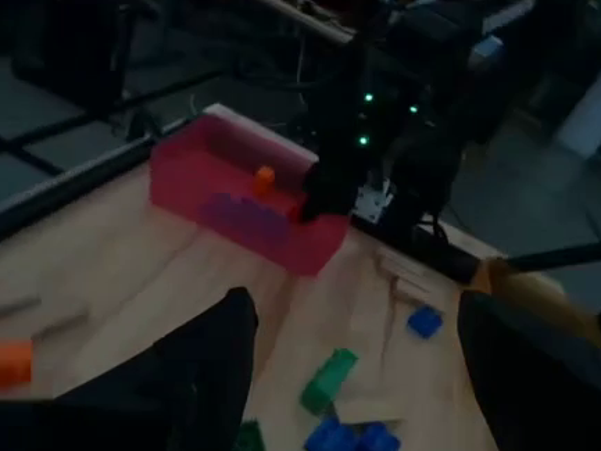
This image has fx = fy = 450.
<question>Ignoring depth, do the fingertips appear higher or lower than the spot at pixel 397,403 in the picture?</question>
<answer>Higher.</answer>
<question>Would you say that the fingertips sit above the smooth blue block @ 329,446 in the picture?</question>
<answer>Yes.</answer>
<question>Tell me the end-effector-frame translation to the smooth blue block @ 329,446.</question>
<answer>Left 0.005 metres / down 0.237 metres / forward 0.195 metres.</answer>
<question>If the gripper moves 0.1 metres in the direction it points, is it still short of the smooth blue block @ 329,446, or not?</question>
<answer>Yes.</answer>
